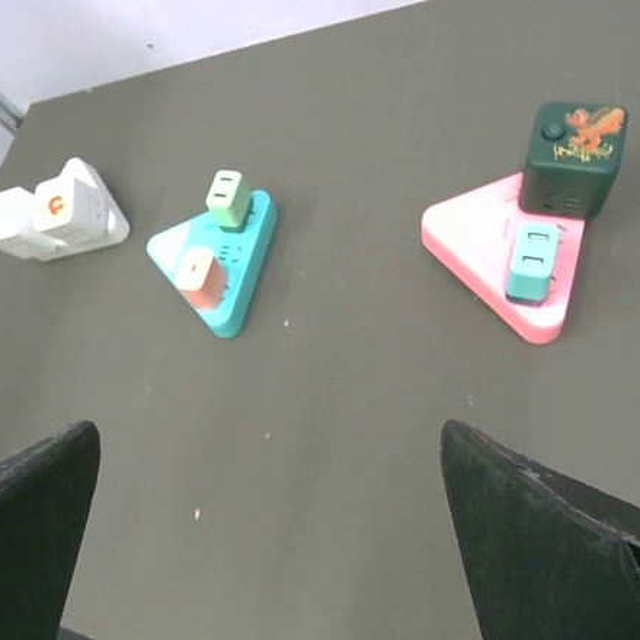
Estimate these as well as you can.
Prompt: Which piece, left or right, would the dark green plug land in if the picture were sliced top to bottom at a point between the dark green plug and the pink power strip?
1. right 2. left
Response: 1

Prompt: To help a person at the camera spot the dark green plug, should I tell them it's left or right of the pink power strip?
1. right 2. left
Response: 1

